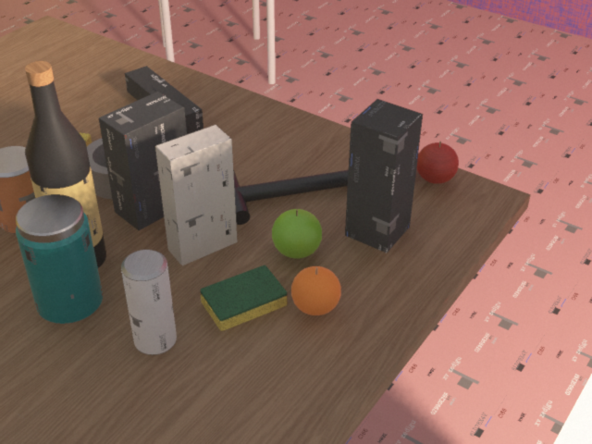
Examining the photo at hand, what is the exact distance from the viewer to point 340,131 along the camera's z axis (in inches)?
56.08

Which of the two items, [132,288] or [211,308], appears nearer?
[132,288]

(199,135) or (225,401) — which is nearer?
(225,401)

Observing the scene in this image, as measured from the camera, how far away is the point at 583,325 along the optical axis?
224.3 cm

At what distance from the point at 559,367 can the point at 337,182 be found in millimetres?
1127

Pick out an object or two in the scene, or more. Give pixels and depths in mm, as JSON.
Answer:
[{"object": "box", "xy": [382, 173], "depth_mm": 1105}, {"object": "bottle", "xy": [59, 153], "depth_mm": 1024}]

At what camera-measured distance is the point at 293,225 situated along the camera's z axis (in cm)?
113.3

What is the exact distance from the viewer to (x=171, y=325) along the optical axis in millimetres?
1019

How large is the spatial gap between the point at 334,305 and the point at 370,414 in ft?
3.339

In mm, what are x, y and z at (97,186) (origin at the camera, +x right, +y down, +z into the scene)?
(-303, -54, 1269)

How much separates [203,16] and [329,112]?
3.145 feet

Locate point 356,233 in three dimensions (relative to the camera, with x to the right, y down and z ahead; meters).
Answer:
(0.087, 0.017, 1.195)

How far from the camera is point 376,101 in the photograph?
112.6cm

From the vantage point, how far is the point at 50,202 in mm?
1023

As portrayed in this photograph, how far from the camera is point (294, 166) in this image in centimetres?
134.6

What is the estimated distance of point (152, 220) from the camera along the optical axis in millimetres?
1227

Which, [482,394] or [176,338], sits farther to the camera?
[482,394]

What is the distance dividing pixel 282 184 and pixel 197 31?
8.058ft
